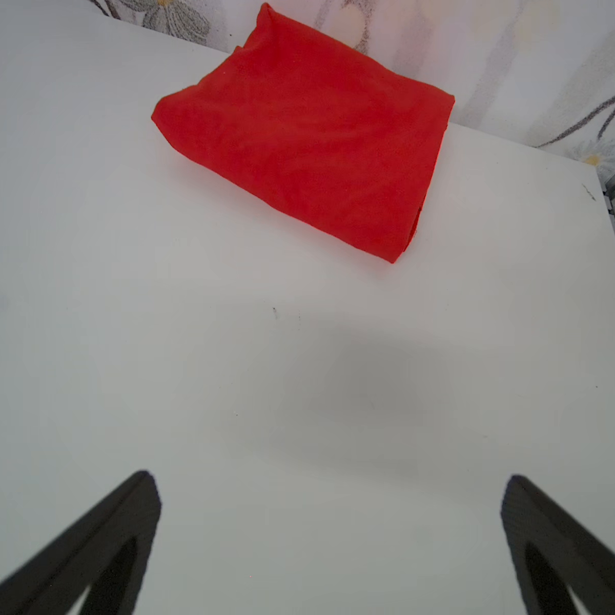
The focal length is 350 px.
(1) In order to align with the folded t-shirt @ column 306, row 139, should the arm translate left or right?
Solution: Left.
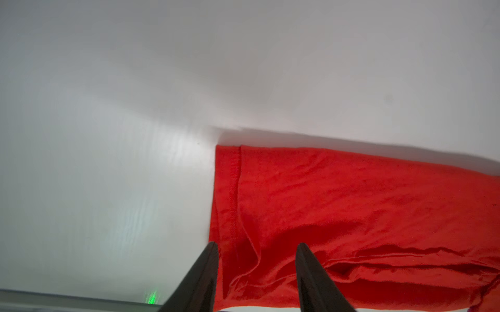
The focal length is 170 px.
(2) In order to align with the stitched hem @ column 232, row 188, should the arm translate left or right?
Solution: Left.
